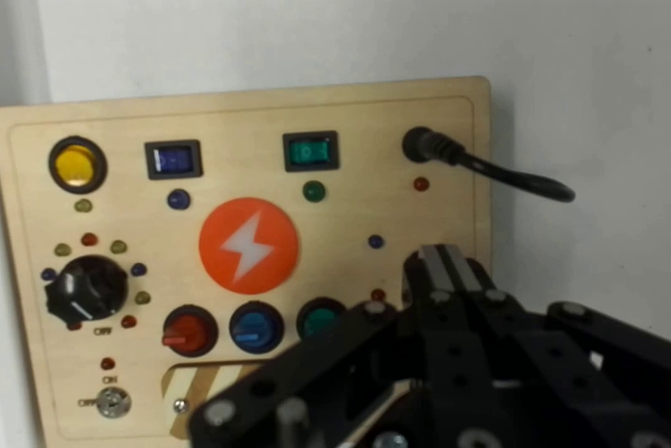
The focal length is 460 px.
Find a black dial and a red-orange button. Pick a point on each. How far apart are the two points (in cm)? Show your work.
Black dial: pixel (87, 291), depth ≈ 18.3 cm
Red-orange button: pixel (250, 235), depth ≈ 19.0 cm
Offset across the image ≈ 6.7 cm
Depth offset = 19.0 − 18.3 = 0.7 cm
Total distance = √(offset across the image² + depth offset²) = √(6.7² + 0.7²) = 6.7 cm
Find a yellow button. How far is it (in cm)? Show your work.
Location: (76, 160)
Edges: (75, 145), (75, 186)
Span in pixels = 186 − 145 = 41 px
True span ≈ 1.7 cm
Depth = focal length × true span ÷ span in pixels = 460 × 1.7 ÷ 41 = 19.1 cm
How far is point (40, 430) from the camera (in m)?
0.214
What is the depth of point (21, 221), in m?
0.194
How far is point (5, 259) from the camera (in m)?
0.202
